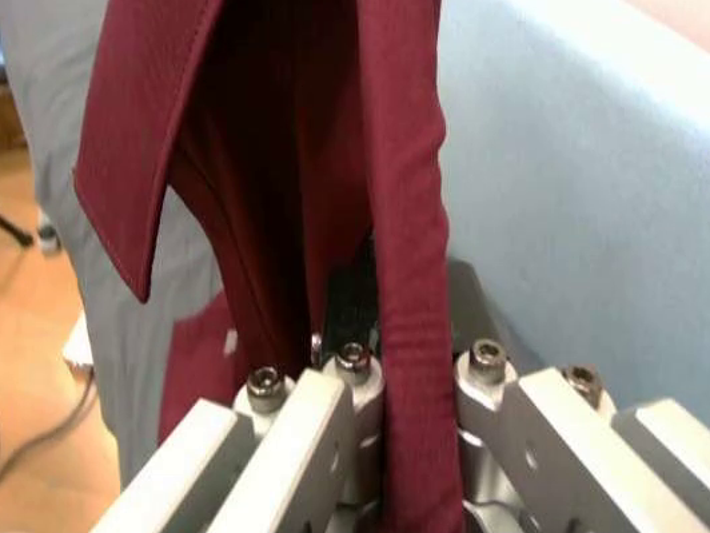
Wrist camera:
Range to the point at 34,356 in cm? Tell me briefly.
Maybe 109.6 centimetres.

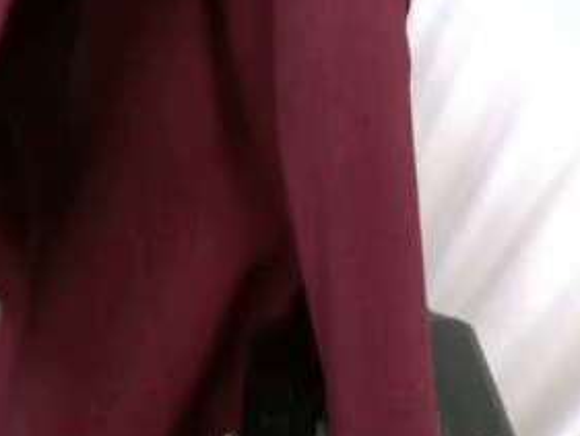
Range to the point at 500,265 in cm? Tell me briefly.
Maybe 46.3 centimetres.

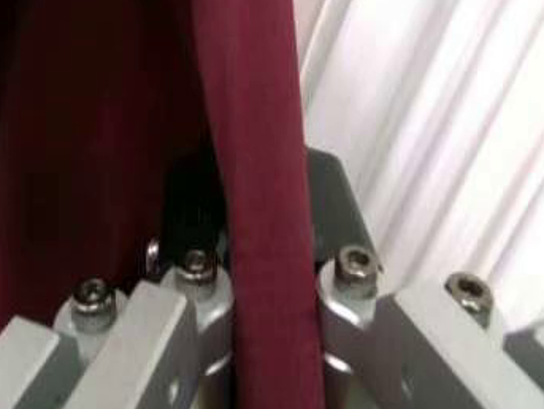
Range to the point at 481,94 in cm? Tell me briefly.
Maybe 43.2 centimetres.

